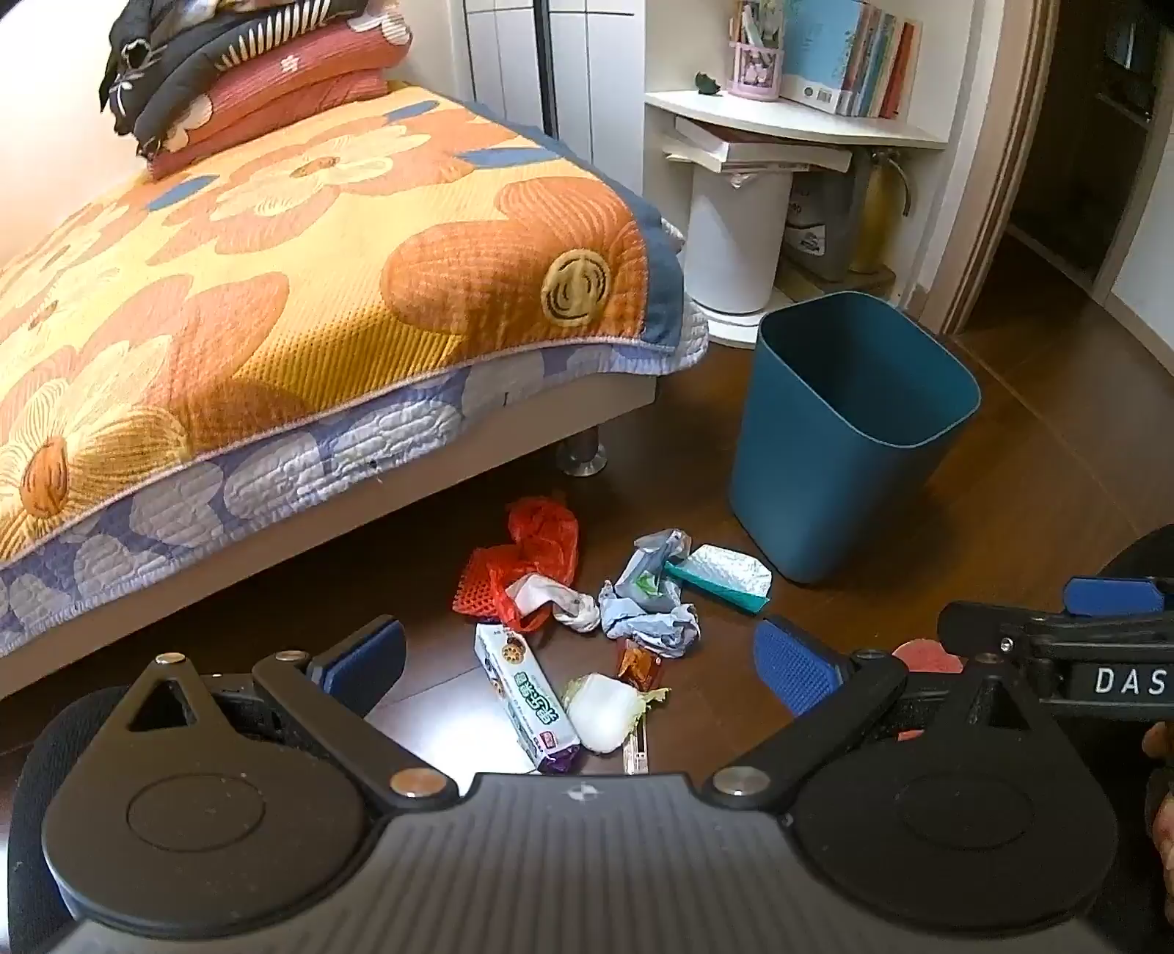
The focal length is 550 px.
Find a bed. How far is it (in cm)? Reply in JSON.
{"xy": [293, 293], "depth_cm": 39.5}
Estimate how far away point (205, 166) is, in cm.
80.2
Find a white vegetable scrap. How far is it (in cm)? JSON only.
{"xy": [602, 710], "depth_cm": 55.4}
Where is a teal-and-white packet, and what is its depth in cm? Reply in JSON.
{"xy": [723, 577], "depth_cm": 65.8}
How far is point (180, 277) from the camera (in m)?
0.445
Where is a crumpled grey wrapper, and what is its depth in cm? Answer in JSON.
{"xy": [650, 599], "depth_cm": 62.4}
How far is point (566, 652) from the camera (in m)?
0.613
